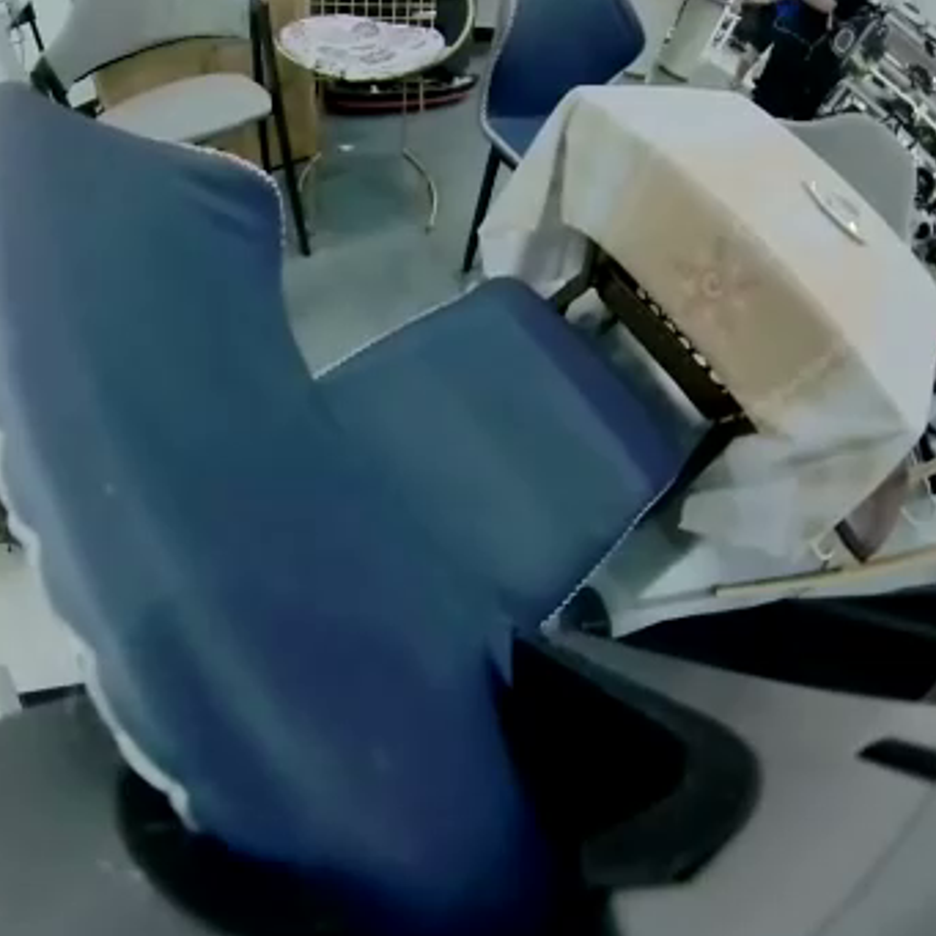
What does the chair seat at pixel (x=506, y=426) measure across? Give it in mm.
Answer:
Around 337 mm
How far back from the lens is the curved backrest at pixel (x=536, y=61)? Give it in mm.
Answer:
Around 631 mm
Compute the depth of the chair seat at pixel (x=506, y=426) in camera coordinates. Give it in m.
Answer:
Around 0.447 m
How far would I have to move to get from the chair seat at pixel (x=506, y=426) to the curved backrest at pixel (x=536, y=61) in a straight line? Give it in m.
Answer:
Around 0.746 m
